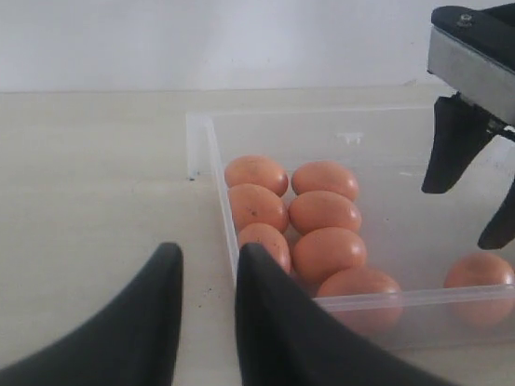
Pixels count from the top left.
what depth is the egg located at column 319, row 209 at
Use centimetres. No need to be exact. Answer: About 34 centimetres.
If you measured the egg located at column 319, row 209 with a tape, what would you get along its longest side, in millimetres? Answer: I make the egg located at column 319, row 209 about 52 millimetres.
